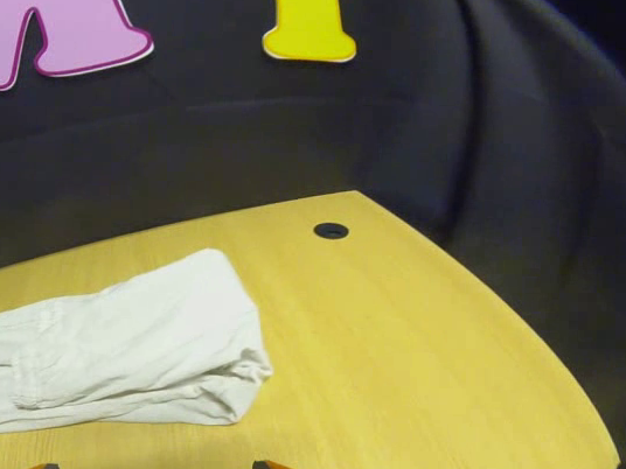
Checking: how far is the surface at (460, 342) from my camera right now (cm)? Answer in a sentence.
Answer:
From the lens, the surface at (460, 342) is about 42 centimeters away.
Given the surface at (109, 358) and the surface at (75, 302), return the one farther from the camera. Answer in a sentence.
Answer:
Of the surface at (109, 358) and the surface at (75, 302), the more distant from the viewpoint is the surface at (75, 302).
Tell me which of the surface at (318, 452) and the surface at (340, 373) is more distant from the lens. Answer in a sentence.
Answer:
In terms of distance to the camera, between the surface at (318, 452) and the surface at (340, 373) the larger belongs to the surface at (340, 373).
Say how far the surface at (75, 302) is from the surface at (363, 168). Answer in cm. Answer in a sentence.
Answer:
The segment joining the surface at (75, 302) and the surface at (363, 168) has a length of 60 centimeters.
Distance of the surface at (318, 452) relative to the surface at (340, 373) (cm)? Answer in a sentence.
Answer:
The surface at (318, 452) lies at a distance from the surface at (340, 373) of about 10 centimeters.
